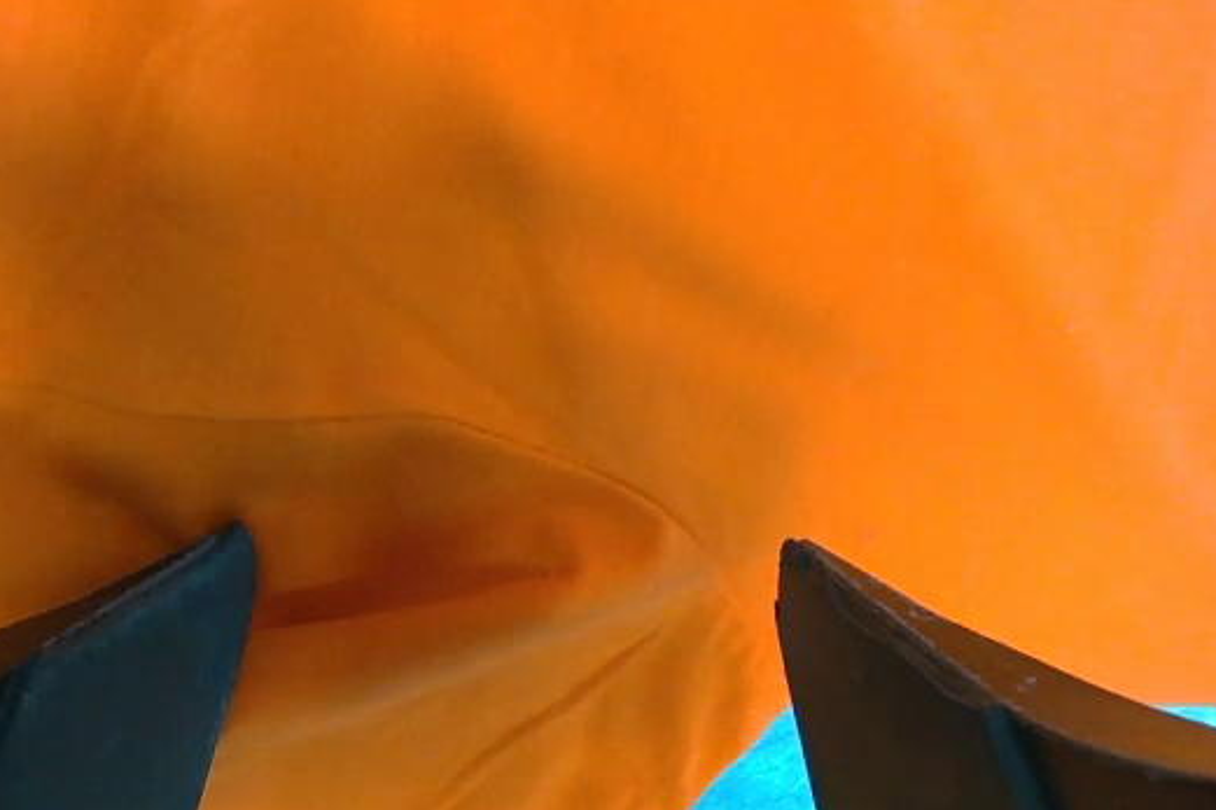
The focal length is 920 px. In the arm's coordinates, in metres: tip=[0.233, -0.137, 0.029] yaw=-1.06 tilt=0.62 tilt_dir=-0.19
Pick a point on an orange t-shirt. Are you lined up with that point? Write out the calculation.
Orange t-shirt: pixel (537, 248)
Spot straight below the gripper: (472, 505)
Offset right in the image ≈ 0.013 m
Offset up in the image ≈ 0.046 m
Image right, in the arm's axes = (cos(yaw), sin(yaw)) = (cos(-1.06), sin(-1.06)) = (0.489, -0.872)
Image up, in the arm's axes = (-sin(yaw), cos(yaw)) = (0.872, 0.489)
Move = offset right × image right + offset up × image up = 0.013 × (0.489, -0.872) + 0.046 × (0.872, 0.489) = (0.046, 0.011) m
New position = tip + move = (0.233, -0.137) + (0.046, 0.011) = (0.279, -0.126) m
Length of the move = √(0.046² + 0.011²) = 0.047 m
Lined up (within 0.02 m)? 0.047 ≥ 0.02, so no
